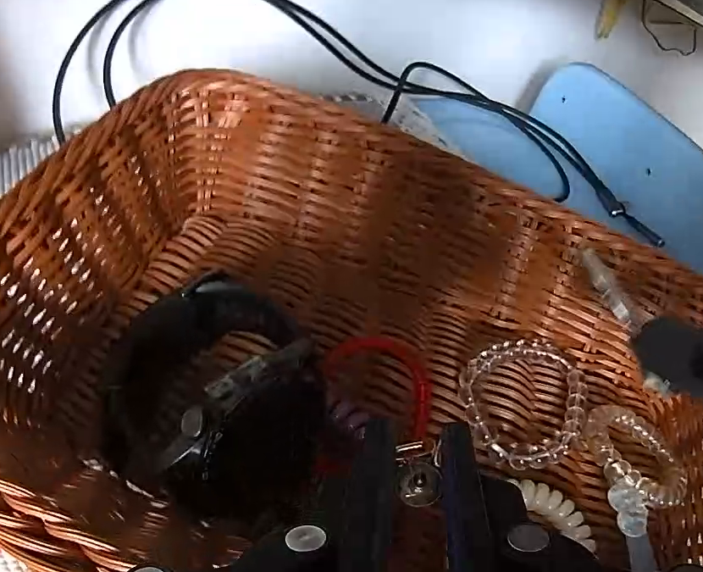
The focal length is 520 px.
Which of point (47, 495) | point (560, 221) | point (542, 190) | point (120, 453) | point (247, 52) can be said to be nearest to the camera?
point (47, 495)

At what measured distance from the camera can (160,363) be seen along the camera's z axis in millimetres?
153

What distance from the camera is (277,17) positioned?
0.944ft

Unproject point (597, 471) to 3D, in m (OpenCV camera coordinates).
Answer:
(0.089, 0.069, 0.169)

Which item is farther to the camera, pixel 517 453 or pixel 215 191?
pixel 215 191

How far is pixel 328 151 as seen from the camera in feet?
0.710

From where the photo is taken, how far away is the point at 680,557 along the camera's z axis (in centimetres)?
15.0

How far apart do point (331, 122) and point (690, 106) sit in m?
0.840

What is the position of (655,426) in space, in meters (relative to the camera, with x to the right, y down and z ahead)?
(0.134, 0.063, 0.199)

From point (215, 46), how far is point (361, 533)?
0.282 metres

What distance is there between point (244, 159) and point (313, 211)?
3.9cm

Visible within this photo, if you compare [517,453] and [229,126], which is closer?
[517,453]

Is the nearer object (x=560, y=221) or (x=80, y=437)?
(x=80, y=437)

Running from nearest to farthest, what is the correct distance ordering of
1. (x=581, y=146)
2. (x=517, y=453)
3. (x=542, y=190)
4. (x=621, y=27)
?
(x=517, y=453)
(x=542, y=190)
(x=581, y=146)
(x=621, y=27)

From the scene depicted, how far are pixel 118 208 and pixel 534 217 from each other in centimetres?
16.6

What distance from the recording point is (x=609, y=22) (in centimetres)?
45.0

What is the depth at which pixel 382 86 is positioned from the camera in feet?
1.222

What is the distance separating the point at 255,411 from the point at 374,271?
0.382ft

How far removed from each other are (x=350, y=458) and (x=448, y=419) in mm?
43

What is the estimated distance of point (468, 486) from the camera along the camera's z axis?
0.096 metres

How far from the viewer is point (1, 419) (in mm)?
127

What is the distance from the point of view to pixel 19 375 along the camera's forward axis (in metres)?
0.139

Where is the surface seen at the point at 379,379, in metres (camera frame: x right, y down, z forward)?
(0.010, 0.033, 0.181)
